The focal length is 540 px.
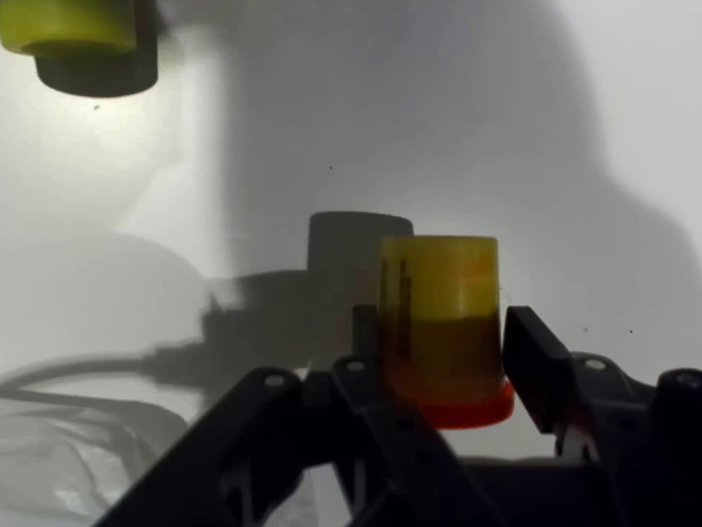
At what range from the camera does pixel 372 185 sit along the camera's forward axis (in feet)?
0.686

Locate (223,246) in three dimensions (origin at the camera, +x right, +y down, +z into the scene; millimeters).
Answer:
(-47, -6, 198)

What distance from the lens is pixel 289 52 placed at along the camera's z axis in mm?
198

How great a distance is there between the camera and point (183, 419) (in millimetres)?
201

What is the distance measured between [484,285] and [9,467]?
16.1 cm

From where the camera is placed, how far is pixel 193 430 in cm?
10.1

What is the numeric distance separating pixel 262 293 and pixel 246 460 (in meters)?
0.112

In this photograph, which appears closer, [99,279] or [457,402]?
[457,402]

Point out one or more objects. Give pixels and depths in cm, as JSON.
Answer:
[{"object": "yellow tub", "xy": [439, 285], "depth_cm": 16.0}]

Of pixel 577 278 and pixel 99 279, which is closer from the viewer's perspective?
pixel 99 279

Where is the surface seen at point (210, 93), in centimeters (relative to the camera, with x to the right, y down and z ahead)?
(-5.0, -6.1, 19.3)

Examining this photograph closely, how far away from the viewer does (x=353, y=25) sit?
0.662 ft

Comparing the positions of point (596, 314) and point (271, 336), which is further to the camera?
point (596, 314)

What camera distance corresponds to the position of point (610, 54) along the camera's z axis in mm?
227

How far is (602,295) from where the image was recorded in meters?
0.237

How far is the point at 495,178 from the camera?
0.220 m

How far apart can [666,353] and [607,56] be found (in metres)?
0.135

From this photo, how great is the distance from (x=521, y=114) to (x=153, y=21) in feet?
0.473
